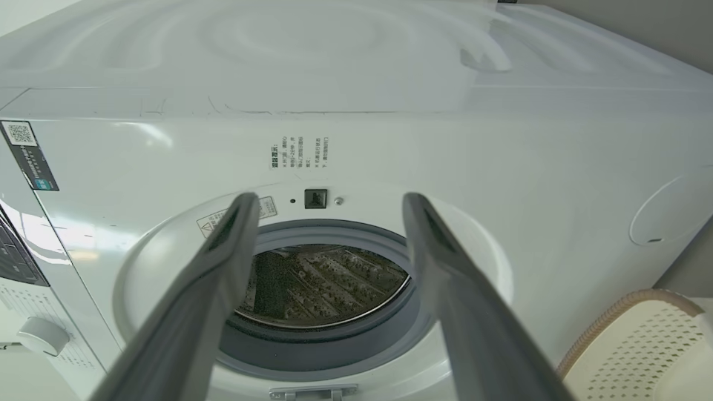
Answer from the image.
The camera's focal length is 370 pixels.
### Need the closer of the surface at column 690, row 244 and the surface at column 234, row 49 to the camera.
The surface at column 234, row 49

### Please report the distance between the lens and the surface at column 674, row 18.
49.3 cm

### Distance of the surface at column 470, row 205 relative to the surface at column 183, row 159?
26.4 cm

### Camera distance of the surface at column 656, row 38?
52.3 cm

